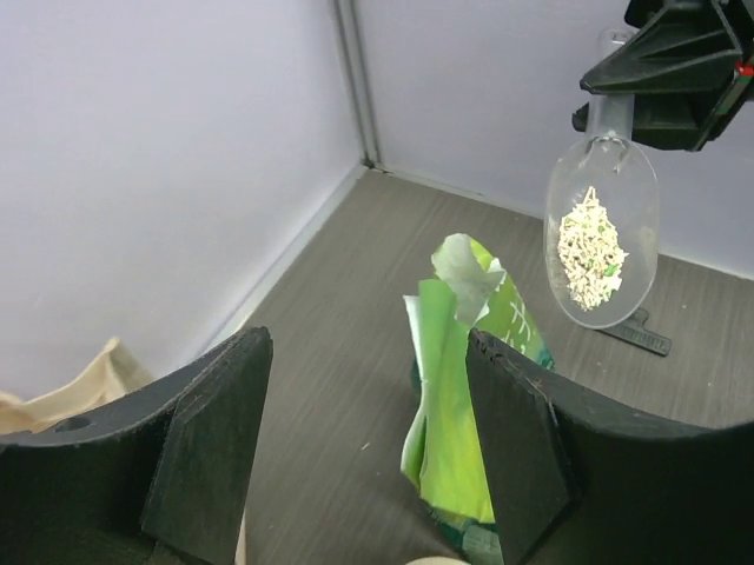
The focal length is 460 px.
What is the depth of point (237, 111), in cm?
55.8
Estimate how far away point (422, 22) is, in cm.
60.3
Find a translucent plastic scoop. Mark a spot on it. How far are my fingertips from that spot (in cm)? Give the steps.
Where the fingertips would meet: pixel (367, 341), depth ≈ 14.9 cm
Translucent plastic scoop: pixel (603, 191), depth ≈ 25.7 cm
Ahead = object depth − fingertip depth = 25.7 − 14.9 = 10.8 cm
Right of the fingertips ≈ 13.0 cm
Down from the fingertips ≈ -7.1 cm
Straight-line distance = √(ahead² + right² + down²) = √(10.8² + 13.0² + (-7.1)²) = 18.3 cm
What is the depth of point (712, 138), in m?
0.307
